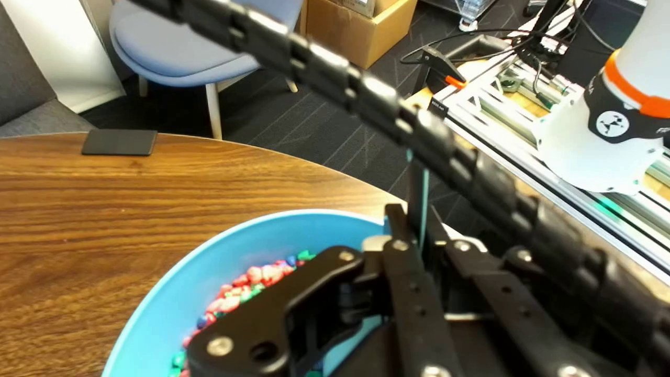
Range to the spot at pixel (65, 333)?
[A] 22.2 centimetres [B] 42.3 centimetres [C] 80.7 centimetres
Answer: [A]
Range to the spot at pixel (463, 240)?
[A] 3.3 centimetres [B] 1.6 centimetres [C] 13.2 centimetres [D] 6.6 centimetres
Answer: [C]
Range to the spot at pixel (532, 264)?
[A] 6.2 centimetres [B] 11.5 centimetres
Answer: [B]
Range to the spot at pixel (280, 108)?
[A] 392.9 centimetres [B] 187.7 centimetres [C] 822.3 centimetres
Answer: [B]
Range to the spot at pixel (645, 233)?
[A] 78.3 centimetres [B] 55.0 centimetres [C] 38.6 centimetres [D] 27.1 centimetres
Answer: [B]
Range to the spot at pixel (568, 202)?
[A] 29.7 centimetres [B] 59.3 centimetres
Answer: [B]
